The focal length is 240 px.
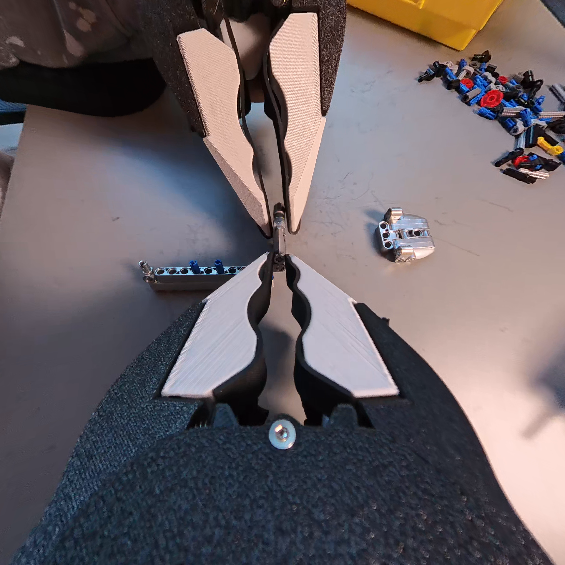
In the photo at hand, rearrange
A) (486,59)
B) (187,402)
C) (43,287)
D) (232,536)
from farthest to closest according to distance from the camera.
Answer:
(486,59), (43,287), (187,402), (232,536)

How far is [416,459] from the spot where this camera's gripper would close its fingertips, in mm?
119

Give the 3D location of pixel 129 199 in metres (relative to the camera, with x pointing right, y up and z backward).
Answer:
(-0.126, 0.068, -0.196)

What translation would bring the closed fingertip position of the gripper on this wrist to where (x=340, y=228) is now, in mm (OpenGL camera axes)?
(46, 29, -35)

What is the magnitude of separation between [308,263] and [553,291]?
0.178 metres

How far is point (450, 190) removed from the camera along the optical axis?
7.84 inches

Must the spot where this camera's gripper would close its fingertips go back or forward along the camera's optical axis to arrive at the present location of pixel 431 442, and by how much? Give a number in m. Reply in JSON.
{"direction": "back", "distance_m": 0.098}

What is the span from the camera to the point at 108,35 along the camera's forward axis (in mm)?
189

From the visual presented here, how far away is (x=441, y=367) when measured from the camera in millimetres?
155

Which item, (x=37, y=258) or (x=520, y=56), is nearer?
(x=37, y=258)

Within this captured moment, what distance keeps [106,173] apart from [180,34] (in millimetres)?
144

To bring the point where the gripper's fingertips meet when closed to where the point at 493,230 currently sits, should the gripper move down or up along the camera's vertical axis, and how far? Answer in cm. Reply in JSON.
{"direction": "up", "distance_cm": 2.7}

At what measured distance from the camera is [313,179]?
0.666 ft

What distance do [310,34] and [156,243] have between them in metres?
0.158

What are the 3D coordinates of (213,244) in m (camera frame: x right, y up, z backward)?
(-0.053, 0.029, -0.183)

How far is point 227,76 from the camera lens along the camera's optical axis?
11.6 cm

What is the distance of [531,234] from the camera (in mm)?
186

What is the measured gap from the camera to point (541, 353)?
157 mm

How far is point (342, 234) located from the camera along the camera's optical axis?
186 mm

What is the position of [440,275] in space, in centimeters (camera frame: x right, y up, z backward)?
(11.7, 0.5, -17.5)

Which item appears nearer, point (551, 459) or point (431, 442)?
point (431, 442)

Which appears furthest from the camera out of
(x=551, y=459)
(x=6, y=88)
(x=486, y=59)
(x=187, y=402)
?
(x=486, y=59)

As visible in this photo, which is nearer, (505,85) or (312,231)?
(312,231)

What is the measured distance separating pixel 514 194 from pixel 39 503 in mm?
388

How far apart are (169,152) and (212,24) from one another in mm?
120

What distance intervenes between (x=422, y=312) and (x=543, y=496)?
115 millimetres

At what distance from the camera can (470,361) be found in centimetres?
15.6
